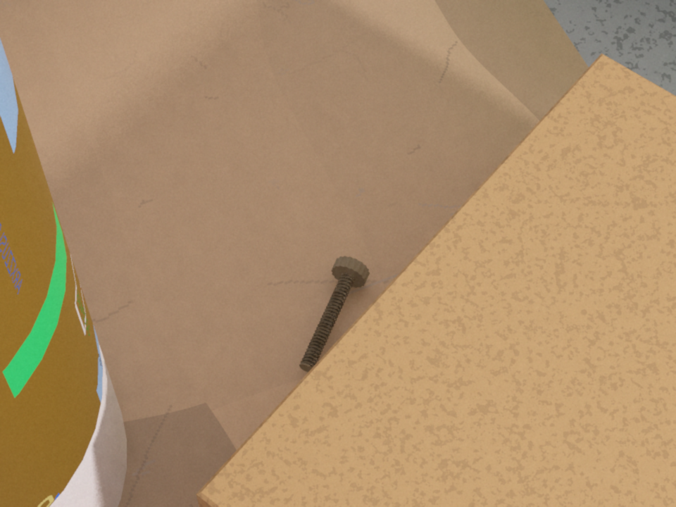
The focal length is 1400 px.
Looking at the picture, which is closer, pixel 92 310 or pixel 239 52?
pixel 92 310

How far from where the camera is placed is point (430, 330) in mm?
305

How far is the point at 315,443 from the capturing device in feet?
0.956

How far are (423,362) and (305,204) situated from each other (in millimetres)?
96

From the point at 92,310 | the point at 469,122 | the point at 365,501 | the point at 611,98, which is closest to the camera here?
the point at 365,501

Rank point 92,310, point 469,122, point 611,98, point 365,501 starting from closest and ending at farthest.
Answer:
1. point 365,501
2. point 611,98
3. point 92,310
4. point 469,122

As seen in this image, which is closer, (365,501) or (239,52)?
(365,501)

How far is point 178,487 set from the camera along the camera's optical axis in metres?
0.341

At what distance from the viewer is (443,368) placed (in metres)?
0.300

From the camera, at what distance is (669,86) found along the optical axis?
407 mm

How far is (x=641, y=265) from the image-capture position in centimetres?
31.4

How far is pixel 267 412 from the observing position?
1.154 feet

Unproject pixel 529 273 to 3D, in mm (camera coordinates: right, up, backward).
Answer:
(43, -4, -313)

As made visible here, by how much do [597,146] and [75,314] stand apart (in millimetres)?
130

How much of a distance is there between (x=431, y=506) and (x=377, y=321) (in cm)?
4.4

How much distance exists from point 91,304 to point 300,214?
6.2 centimetres

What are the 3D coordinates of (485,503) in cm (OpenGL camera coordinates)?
(3.0, -5.1, -28.4)

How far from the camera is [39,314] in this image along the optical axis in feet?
0.840

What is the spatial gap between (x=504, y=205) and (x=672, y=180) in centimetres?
4.0

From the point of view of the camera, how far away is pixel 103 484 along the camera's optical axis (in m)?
0.323

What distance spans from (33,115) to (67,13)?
39mm

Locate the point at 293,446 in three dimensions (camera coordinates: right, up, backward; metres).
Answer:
(-0.009, -0.040, -0.291)

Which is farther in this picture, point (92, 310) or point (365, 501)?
point (92, 310)
